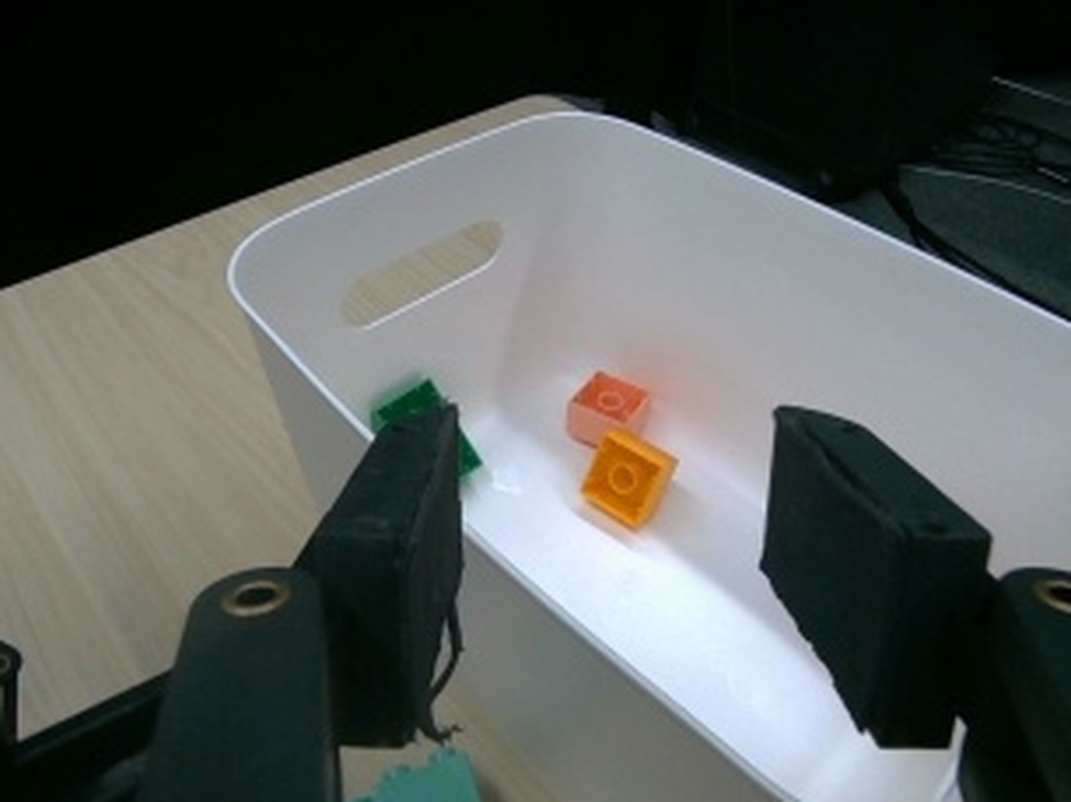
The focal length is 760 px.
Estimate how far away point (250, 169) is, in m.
0.982
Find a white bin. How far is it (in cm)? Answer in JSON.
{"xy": [673, 278], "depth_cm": 33.9}
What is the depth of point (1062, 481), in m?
0.245
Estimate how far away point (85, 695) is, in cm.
29.3
